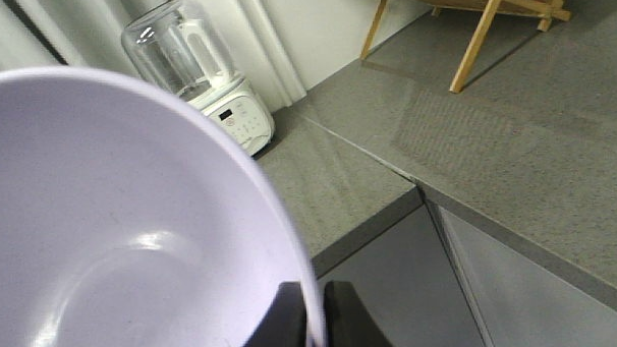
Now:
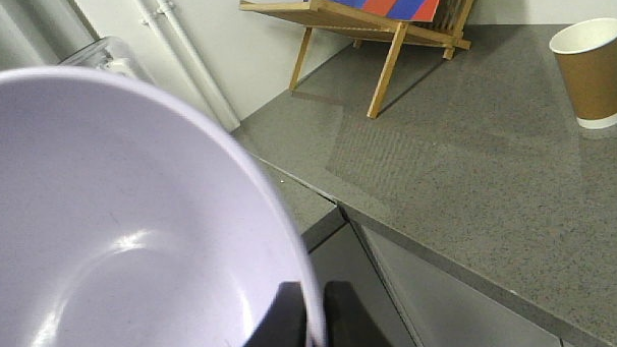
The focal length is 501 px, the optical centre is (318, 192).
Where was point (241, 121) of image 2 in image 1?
[308, 91]
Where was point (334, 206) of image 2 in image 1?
[412, 185]
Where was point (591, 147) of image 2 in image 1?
out of view
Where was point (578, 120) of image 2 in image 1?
out of view
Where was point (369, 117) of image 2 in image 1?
[451, 91]
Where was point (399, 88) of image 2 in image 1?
[486, 60]
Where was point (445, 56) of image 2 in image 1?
[540, 27]
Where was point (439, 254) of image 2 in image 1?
[538, 247]
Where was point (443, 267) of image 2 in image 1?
[540, 260]
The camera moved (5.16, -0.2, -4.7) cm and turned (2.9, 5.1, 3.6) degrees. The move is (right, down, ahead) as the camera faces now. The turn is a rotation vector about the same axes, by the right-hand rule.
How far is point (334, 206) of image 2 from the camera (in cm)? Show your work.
Same point in image 1: (412, 185)
Lens distortion: small
Corrected for the turn = (412, 185) rotated by (-2.9, -5.1, -3.6) degrees = (367, 206)
Shift in x = 367 − 334 = 33 px
Pixels from centre = 367 − 318 = 49 px
Depth = (focal length × move right − pixels from centre × move ahead) ÷ shift = (501 × 5.16 − 49 × (-4.7)) ÷ 33 = (2585.16 − (-230.3)) ÷ 33 = 2815.46 ÷ 33 = 85.3 cm
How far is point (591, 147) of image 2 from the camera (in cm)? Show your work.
Same point in image 1: out of view, so can't triangulate
Estimated depth ≈ 69.2 cm
